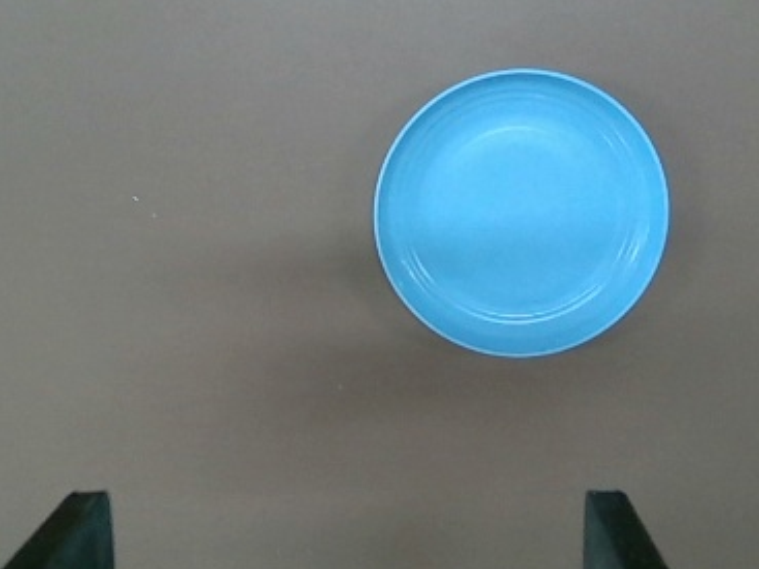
To reach the round shallow blue plate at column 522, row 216, the hand has to go right.
The round shallow blue plate is at a depth of 55.6 centimetres.
